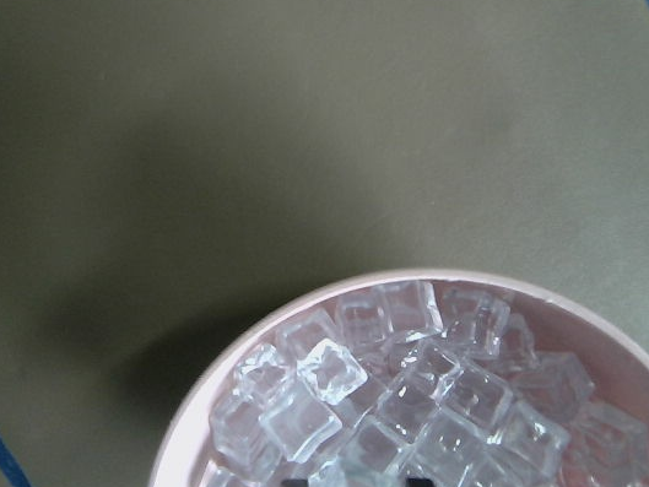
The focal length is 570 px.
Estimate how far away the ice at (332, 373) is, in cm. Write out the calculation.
Actual span ~ 2.3 cm
Opposite edges: (313, 350), (349, 393)
Apparent span = sqrt((349 - 313)**2 + (393 - 350)**2) = 56 px
Depth = focal length * actual span / apparent span = 570 * 2.3 / 56 = 23.4 cm
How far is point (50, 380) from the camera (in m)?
0.297
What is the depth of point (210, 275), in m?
0.289
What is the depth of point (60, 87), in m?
0.285
